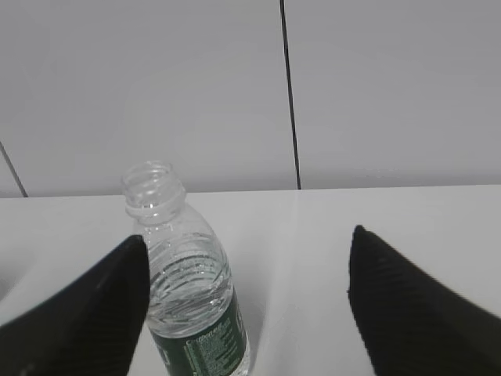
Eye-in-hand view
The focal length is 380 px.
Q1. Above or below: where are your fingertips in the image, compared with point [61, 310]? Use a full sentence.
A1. In the image, the fingertips are above point [61, 310].

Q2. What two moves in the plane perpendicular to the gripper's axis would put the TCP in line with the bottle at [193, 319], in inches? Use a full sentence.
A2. To center the bottle at [193, 319] on the tool axis, the gripper moves 1.2 in left and 3.9 in down.

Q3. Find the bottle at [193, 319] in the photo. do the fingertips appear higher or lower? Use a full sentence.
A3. The fingertips are higher in the photo.

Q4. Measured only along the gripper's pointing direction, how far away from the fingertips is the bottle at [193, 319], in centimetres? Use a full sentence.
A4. The gripper's remaining advance to be level with the bottle at [193, 319] is 7.4 cm.

